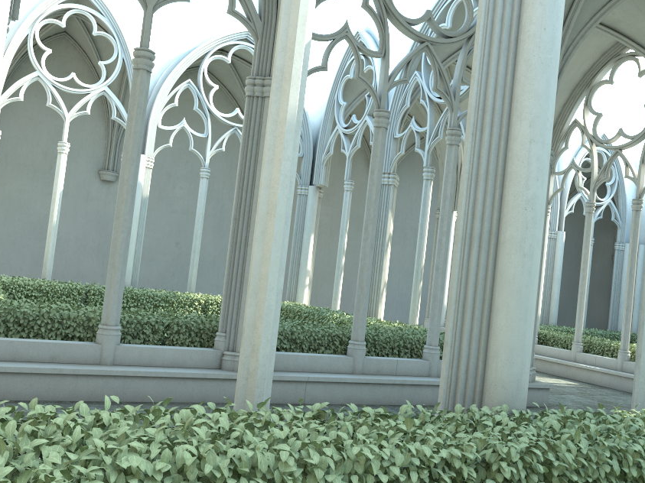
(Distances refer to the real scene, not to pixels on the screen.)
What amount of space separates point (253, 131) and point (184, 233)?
13.0 metres

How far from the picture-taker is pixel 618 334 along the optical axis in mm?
22391

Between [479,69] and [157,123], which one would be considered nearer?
[479,69]

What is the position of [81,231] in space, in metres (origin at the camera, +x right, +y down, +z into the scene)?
(-6.94, -0.27, 19.82)

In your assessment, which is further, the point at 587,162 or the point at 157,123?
the point at 587,162

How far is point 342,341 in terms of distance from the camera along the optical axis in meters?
9.76

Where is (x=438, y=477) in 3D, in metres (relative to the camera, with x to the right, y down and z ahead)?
(0.53, 1.07, 3.06)

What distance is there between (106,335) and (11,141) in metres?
13.3

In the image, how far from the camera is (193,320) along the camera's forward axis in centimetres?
910

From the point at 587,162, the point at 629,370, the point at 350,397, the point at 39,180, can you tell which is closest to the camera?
the point at 350,397

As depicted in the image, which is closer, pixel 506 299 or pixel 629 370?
pixel 506 299

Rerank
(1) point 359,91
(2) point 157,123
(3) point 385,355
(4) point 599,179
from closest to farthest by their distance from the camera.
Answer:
(3) point 385,355
(4) point 599,179
(2) point 157,123
(1) point 359,91

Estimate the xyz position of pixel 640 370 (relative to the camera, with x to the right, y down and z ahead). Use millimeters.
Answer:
(2511, 1019, 5275)

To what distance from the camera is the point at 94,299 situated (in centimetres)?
1493

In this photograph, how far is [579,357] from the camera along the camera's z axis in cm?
1521

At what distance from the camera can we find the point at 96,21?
683 inches

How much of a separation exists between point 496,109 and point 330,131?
13496 mm

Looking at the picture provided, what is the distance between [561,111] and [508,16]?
515 inches

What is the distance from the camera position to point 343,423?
11.5 ft

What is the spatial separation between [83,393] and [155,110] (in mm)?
10354

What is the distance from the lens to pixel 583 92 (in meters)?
16.2

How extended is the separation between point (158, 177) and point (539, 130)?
17.7 meters

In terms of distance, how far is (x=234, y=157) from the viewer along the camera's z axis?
21873 mm
